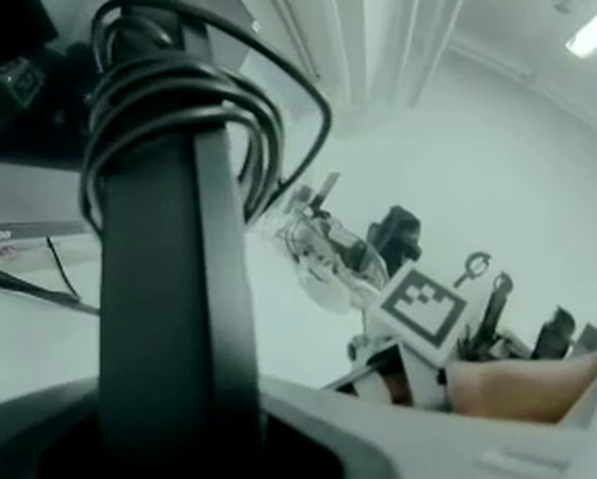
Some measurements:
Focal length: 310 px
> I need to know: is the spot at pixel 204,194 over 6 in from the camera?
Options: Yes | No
No
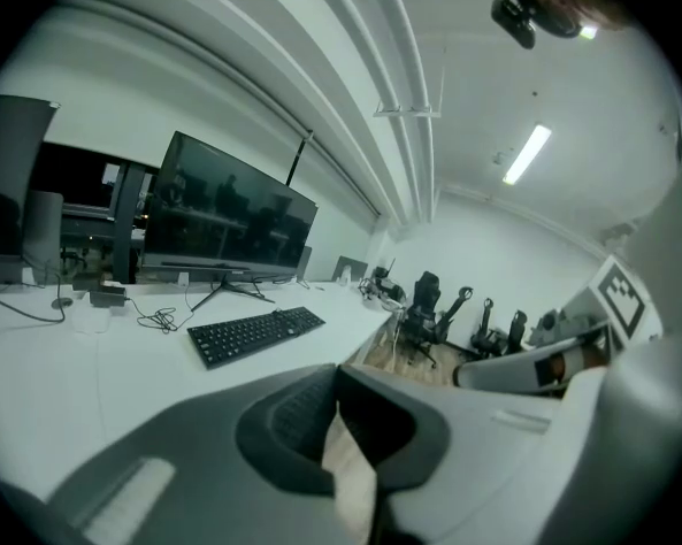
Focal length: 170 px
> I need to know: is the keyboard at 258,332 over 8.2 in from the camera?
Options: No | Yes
Yes
